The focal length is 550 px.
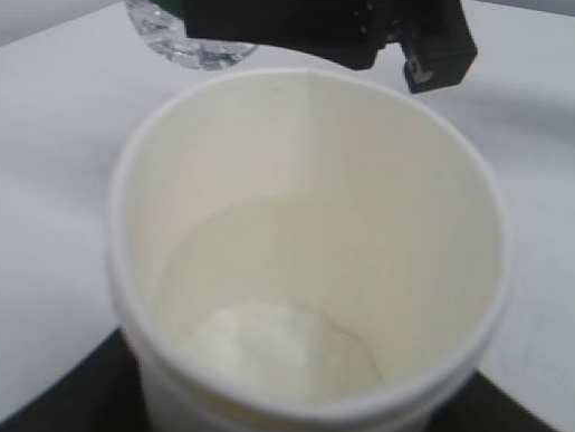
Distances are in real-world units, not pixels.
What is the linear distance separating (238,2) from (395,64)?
0.871 feet

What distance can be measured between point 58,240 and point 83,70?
19.4 centimetres

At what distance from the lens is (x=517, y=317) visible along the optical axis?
224 mm

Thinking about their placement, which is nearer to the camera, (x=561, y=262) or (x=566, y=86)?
(x=561, y=262)

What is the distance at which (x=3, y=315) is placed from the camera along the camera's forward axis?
21.0 centimetres

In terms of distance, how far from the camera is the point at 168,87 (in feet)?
1.230

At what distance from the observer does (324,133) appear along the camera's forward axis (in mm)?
110

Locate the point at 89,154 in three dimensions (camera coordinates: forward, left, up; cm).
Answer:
(30.2, 11.0, 3.4)

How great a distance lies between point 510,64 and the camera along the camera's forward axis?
1.443ft

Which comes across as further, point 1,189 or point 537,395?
point 1,189

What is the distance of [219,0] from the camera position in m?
0.184

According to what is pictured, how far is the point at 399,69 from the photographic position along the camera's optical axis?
41.6 cm

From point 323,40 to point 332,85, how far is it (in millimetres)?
103

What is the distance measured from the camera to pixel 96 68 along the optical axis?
39.7 cm

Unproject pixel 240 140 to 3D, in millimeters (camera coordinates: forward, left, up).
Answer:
(108, 9, 15)

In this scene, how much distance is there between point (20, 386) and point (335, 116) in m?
0.148

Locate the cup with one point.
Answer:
[303,275]

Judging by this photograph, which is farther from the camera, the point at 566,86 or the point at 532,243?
the point at 566,86
